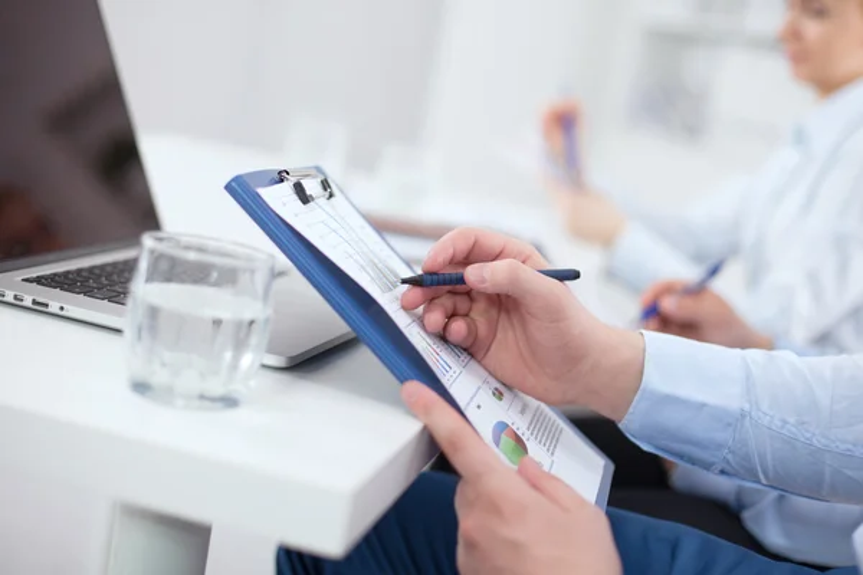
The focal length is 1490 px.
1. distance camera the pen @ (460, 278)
98.4 cm
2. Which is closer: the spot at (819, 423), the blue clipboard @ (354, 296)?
the blue clipboard @ (354, 296)
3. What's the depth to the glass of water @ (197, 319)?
83.7 cm
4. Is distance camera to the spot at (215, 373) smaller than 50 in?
yes
